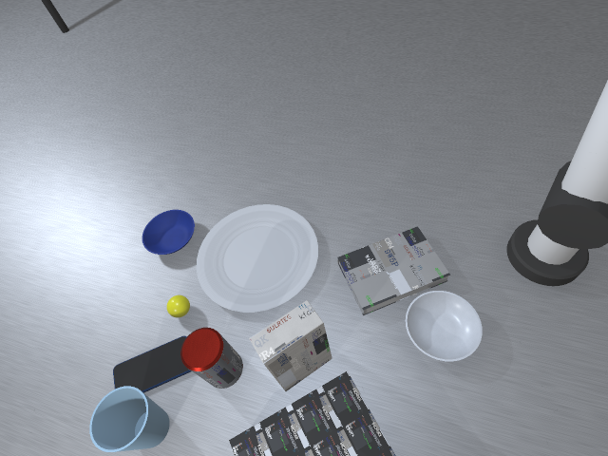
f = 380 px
### What's the straight distance from the phone at (152, 367) over to the point at (40, 7)?
roughly 176.0 centimetres

### Taking depth into account, what's the distance between the box at (294, 346) and the can at (212, 357)?
roughly 13.3 centimetres

### I need to know which is nearer the camera, the can at (212, 357) or the phone at (152, 367).
the can

